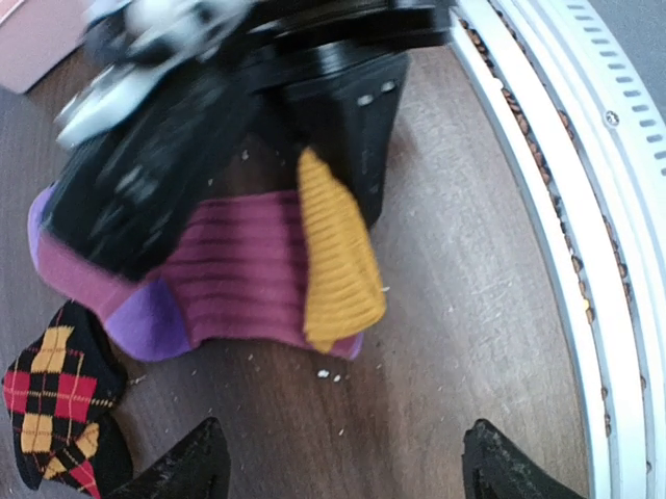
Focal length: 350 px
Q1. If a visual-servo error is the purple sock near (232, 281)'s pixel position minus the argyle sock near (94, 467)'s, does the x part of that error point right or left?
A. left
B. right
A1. B

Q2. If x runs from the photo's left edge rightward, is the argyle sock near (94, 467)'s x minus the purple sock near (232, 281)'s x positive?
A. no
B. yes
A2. A

